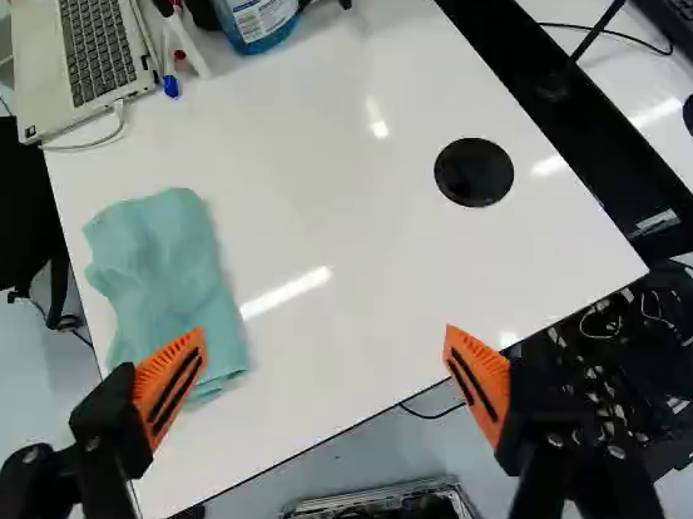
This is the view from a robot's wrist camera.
Estimate depth: the round black cap. Use cm. -> The camera is 34.5 cm from the round black cap.
How wide does the hand have to open to take the round black cap? Use cm. -> It measures about 8.8 cm.
What's the straight distance from the white table over to the round black cap? Use cm. -> About 17.3 cm apart.
Which one is farther, camera-wise: the laptop or the green towel? -> The laptop sits farther back.
How far is the white table from where the picture was taken? Use cm. -> 36.1 cm from the camera.
